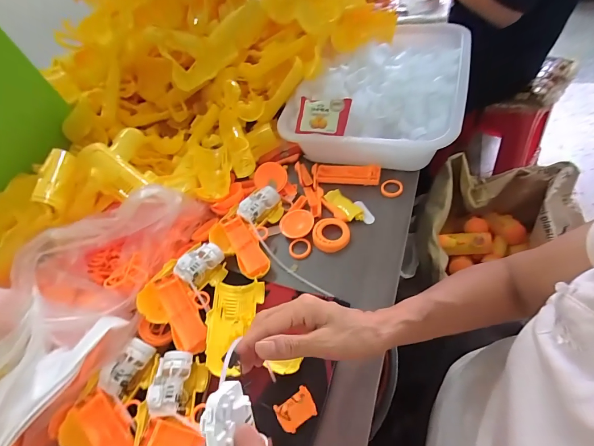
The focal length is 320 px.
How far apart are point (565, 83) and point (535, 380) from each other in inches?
46.08

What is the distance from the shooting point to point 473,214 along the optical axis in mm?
970

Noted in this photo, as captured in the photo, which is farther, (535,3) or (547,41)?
(547,41)

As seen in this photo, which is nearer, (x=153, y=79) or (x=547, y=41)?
(x=153, y=79)

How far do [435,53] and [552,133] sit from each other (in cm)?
133.4

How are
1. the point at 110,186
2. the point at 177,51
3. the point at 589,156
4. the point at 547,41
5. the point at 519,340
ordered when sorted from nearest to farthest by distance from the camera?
1. the point at 519,340
2. the point at 110,186
3. the point at 177,51
4. the point at 547,41
5. the point at 589,156

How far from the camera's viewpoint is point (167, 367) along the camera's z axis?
0.38 m

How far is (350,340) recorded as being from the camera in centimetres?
26.9

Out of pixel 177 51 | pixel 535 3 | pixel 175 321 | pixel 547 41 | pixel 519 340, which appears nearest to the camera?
pixel 519 340

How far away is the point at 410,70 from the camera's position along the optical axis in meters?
0.57

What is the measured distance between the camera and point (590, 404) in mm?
199

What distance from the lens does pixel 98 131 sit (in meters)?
0.59

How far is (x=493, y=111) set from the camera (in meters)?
1.00

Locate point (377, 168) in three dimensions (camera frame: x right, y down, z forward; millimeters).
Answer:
(139, -95, 552)

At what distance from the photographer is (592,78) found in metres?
1.79

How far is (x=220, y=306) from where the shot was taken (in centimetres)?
45.0

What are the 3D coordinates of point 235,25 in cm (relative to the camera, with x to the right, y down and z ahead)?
(-12.8, -41.0, 66.1)

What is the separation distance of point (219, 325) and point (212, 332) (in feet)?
0.05

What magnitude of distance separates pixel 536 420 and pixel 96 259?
0.57m

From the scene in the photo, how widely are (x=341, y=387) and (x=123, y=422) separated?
0.859 ft

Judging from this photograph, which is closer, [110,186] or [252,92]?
[110,186]

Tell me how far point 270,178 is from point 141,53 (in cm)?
37.2

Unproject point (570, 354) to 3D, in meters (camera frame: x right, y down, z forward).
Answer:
(0.193, 0.093, 0.225)
